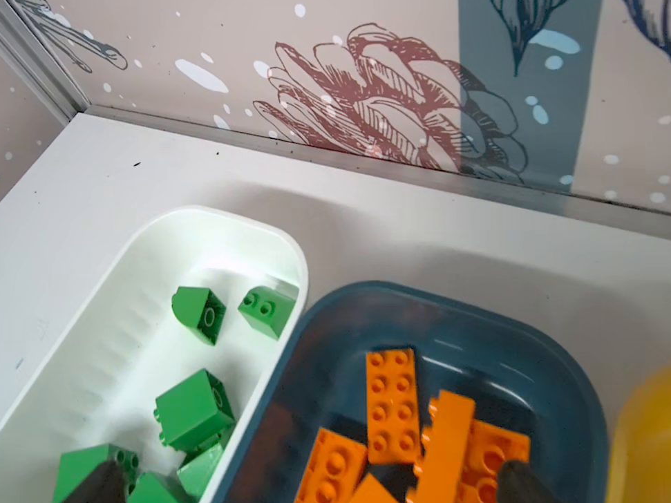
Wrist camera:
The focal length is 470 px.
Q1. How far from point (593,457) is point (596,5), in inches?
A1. My estimate is 9.0 in.

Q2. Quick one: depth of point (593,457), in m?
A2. Roughly 0.217 m.

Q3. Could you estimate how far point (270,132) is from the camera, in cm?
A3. Depth: 50.3 cm.

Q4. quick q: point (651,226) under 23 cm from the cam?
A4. No.

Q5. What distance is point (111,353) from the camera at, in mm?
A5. Roughly 362 mm from the viewpoint.

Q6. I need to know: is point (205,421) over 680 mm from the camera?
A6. No.

